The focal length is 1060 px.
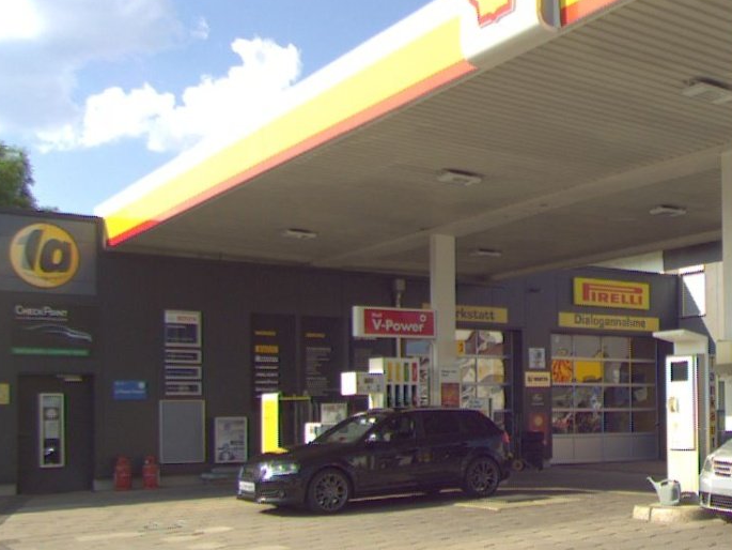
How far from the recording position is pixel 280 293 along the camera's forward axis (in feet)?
78.2

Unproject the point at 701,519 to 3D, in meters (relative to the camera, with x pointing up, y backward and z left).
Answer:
(-2.61, -11.28, -3.71)

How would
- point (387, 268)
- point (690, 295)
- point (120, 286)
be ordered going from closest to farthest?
point (120, 286) → point (387, 268) → point (690, 295)

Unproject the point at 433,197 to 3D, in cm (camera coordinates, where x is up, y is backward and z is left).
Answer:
(121, -1770, -113)

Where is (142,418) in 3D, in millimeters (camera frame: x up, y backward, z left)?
(-2771, -22294, 4284)

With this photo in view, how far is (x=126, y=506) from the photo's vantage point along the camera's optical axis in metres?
17.2

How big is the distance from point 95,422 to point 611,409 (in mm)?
15480

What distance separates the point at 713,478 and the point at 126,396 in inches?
559

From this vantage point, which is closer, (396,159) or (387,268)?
(396,159)

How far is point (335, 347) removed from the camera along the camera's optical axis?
79.6 feet

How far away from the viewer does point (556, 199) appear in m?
17.1

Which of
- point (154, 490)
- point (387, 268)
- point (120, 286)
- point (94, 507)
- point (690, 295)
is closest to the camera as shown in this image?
point (94, 507)

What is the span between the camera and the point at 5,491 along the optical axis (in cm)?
2107

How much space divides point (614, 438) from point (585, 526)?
1741 centimetres

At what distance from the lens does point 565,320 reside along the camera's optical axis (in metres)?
27.2

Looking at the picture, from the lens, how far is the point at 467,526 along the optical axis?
12146 mm

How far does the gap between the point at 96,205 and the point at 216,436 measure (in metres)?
4.90

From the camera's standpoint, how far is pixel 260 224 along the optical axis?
67.8 ft

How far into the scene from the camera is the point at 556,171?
15.6m

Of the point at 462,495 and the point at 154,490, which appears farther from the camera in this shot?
the point at 154,490

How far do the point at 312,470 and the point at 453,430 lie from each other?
245 centimetres

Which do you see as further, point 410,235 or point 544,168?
point 410,235

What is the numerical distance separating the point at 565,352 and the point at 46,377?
54.9 feet
